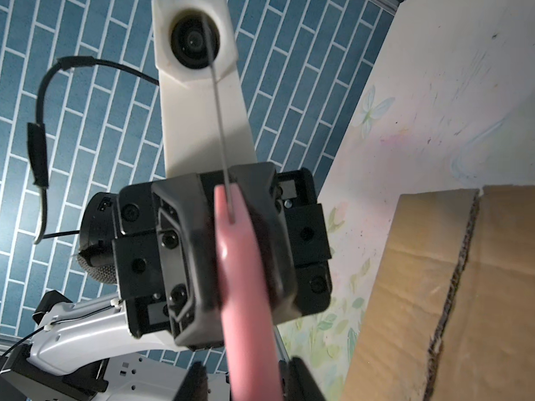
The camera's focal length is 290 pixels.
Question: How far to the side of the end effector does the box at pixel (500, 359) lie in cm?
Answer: Right by 11 centimeters

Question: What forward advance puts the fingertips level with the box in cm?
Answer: 2 centimeters

